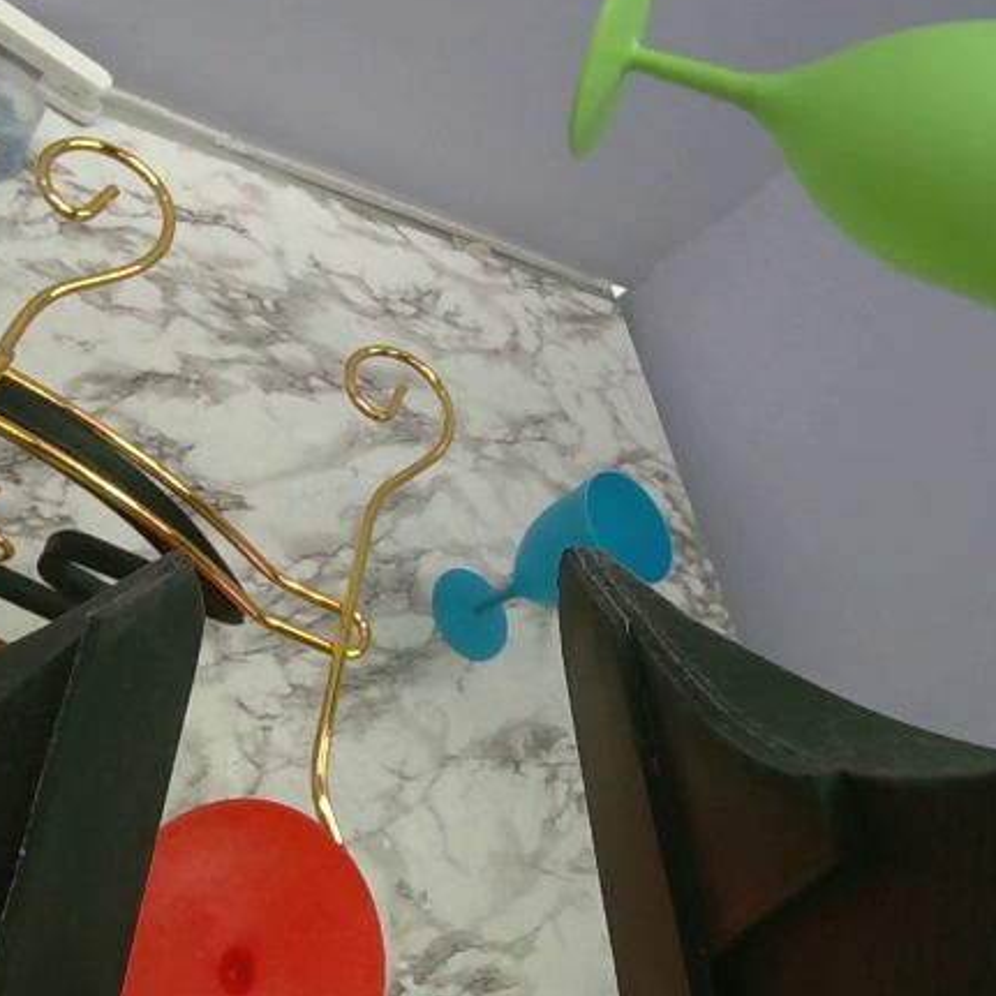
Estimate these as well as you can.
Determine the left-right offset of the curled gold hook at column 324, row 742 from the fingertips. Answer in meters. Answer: Left by 0.020 meters
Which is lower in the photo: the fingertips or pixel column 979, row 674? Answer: Pixel column 979, row 674
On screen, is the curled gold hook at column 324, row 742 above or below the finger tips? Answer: Below
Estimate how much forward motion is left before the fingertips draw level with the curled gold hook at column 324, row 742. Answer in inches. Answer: 0.8 inches
